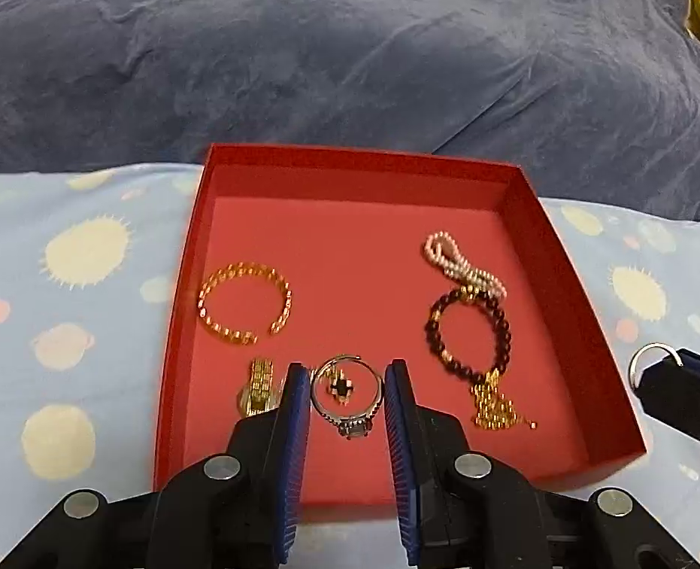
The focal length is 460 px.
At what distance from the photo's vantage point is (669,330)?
1.084 ft

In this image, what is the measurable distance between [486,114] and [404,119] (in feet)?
0.496

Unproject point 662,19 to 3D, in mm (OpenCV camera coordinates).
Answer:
(891, -739, 945)

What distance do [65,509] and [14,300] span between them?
0.842 feet

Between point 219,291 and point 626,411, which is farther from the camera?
point 219,291

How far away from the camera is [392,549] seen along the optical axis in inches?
8.05

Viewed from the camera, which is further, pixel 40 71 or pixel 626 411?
pixel 40 71

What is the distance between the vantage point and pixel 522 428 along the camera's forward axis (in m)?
0.256

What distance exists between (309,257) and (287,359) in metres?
0.082

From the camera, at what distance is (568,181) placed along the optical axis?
84.2cm

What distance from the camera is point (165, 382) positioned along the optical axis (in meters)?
0.195

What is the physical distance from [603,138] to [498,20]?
315 mm

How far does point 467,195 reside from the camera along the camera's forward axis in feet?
1.191

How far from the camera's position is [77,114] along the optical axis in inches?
26.59

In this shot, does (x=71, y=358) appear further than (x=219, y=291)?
No

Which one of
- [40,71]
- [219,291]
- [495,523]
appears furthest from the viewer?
[40,71]

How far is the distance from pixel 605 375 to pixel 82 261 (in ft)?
1.121

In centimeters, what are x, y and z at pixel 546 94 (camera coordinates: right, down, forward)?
(36.3, -34.7, 75.6)

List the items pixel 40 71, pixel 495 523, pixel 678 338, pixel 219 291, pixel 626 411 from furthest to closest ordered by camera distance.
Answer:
pixel 40 71, pixel 678 338, pixel 219 291, pixel 626 411, pixel 495 523

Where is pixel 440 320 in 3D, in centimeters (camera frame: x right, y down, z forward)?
(5.9, 2.4, 30.1)

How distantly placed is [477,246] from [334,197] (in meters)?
0.117

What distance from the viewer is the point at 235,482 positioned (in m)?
0.076

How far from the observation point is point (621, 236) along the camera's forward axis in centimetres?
40.1
